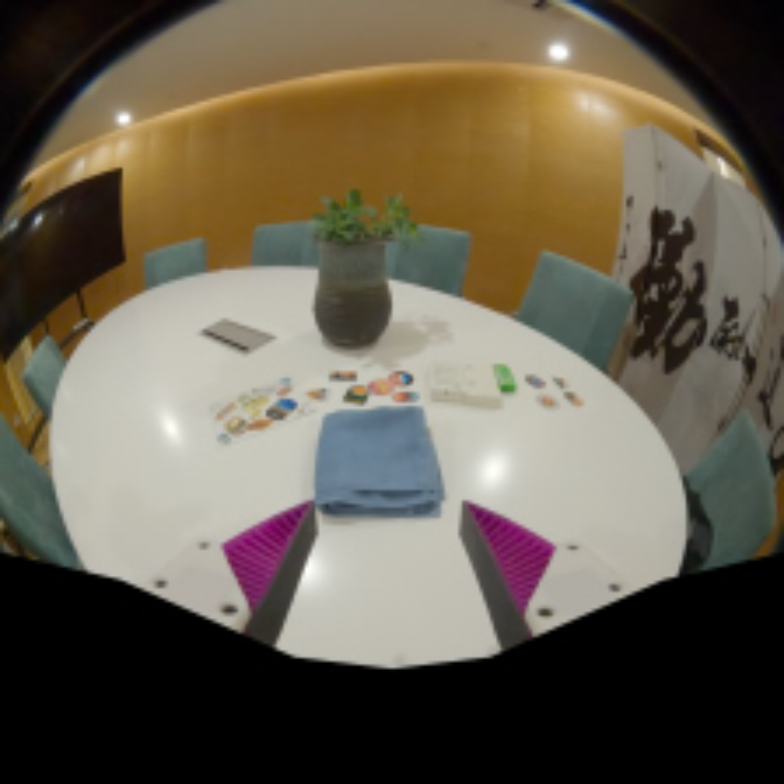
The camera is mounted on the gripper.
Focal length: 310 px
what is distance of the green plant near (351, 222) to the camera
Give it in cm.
Approximately 57.8cm

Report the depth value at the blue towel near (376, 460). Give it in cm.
Approximately 46.1cm

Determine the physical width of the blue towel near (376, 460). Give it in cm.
Approximately 18.1cm

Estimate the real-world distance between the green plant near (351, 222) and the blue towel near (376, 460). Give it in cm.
Approximately 48.3cm

